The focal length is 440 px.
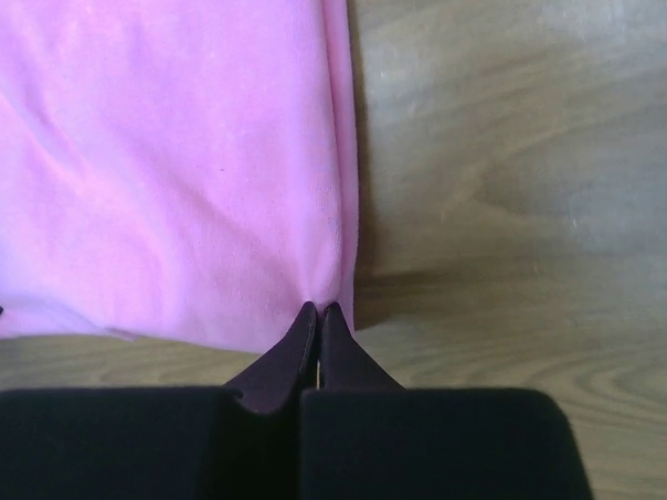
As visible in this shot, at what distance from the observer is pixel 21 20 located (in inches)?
6.60

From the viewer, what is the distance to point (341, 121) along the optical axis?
13.6 cm

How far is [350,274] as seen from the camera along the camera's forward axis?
15.0cm

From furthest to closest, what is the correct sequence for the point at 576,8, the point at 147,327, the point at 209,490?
1. the point at 147,327
2. the point at 576,8
3. the point at 209,490

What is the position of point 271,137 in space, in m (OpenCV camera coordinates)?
(-0.021, -0.037, 0.144)

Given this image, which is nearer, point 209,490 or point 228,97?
point 209,490

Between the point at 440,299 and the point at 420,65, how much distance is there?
0.075m

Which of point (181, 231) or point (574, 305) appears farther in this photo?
point (181, 231)

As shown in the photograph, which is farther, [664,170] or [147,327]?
[147,327]

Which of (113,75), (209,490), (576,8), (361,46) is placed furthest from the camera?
(113,75)

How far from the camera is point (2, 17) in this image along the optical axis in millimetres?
170

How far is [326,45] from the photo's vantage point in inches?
5.13

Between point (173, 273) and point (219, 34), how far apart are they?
9.0 centimetres

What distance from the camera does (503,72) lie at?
0.118 m

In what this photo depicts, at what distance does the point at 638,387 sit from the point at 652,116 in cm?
8.3

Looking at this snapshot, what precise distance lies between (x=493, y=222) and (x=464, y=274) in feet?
0.065

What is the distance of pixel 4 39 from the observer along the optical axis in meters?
0.173

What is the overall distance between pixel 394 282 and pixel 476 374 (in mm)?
44

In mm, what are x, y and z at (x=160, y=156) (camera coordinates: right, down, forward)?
(-65, -35, 163)

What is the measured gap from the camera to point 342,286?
0.493 feet

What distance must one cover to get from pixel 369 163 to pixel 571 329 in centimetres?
8.3

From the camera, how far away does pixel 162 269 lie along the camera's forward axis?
0.177 meters

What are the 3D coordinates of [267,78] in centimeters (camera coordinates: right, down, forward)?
(-2.1, -5.4, 13.8)
